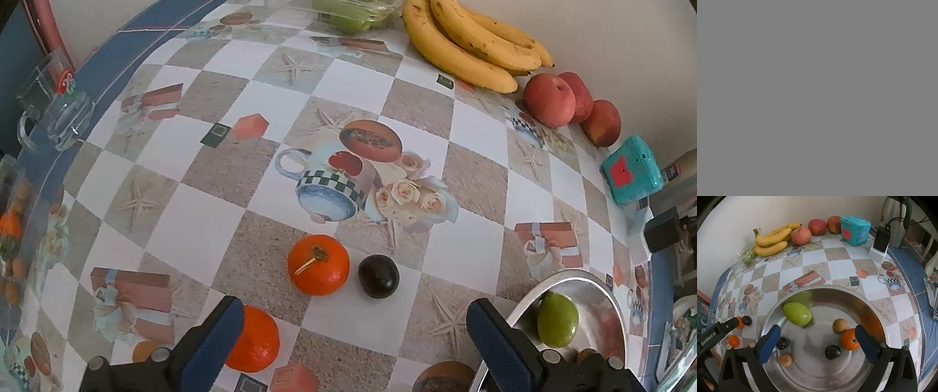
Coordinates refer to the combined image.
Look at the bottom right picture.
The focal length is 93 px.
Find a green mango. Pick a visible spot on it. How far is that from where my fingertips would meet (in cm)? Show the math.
Where the fingertips would meet: at (817, 325), depth ≈ 12.9 cm
Green mango: at (797, 314), depth ≈ 15.2 cm
Forward = object depth - fingertip depth = 15.2 - 12.9 = 2.3 cm
Right of the fingertips ≈ -3.4 cm
Down from the fingertips ≈ -1.2 cm
Total distance = √(forward² + right² + down²) = √(2.3² + (-3.4)² + (-1.2)²) = 4.3 cm
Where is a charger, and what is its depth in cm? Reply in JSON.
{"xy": [881, 244], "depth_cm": 16.6}
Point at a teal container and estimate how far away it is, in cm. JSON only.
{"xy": [854, 232], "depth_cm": 20.0}
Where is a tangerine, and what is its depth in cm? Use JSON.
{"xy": [849, 339], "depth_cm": 12.5}
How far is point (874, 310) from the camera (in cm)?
13.1
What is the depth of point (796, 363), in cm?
14.6
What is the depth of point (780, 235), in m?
0.25
